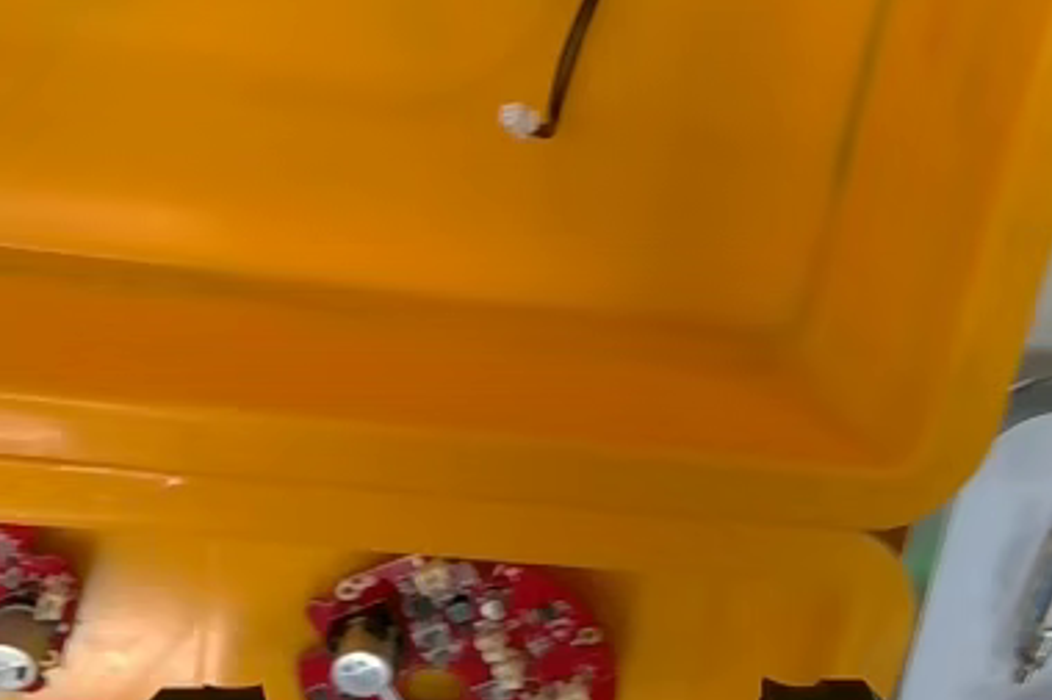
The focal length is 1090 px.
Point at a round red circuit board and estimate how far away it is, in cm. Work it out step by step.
Position in the image: (472, 659)
Edges: (299, 673), (614, 694)
Size in pixels = √((614 - 299)² + (694 - 673)²) = 316 px
True size ≈ 9.1 cm
Distance from the camera = focal length × true size / size in pixels = 1090 × 9.1 / 316 = 31.4 cm
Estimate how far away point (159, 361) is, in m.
0.236
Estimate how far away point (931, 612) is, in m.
0.338
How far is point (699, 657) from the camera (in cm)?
33.0
